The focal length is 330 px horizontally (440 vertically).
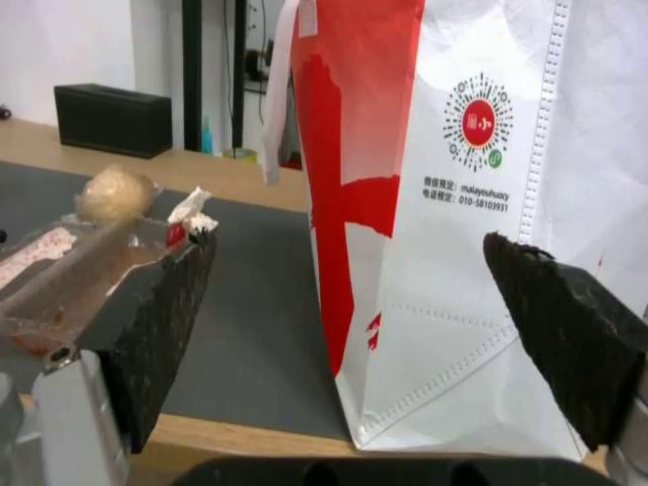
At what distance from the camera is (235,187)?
26.40 inches

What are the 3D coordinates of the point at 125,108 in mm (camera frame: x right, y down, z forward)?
(-438, -224, 722)

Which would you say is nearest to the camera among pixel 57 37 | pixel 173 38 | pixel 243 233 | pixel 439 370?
pixel 439 370

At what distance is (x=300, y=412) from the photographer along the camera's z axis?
27.9 centimetres

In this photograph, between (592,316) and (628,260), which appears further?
(628,260)

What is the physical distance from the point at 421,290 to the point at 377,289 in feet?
0.102

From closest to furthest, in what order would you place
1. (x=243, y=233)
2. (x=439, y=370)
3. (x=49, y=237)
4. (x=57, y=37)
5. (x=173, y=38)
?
(x=439, y=370) → (x=49, y=237) → (x=243, y=233) → (x=57, y=37) → (x=173, y=38)

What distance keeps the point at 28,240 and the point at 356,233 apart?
42.4 cm

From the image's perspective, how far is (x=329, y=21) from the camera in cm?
23.8

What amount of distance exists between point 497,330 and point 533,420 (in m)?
0.079

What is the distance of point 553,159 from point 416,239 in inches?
3.79

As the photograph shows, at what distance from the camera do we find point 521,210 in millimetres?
220

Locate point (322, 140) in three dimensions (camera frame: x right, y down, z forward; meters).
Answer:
(-0.001, -0.061, 0.260)

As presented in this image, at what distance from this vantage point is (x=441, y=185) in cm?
21.9

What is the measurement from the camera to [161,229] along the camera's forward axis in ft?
1.472

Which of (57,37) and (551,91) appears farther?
(57,37)

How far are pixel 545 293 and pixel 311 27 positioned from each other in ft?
0.719

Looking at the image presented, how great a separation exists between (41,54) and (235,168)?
1.785ft

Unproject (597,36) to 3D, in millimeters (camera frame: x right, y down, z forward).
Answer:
(169, -96, 200)

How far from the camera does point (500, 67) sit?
0.206 meters

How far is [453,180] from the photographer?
218 millimetres

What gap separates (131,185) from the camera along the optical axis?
0.472 metres

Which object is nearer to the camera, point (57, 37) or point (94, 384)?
point (94, 384)
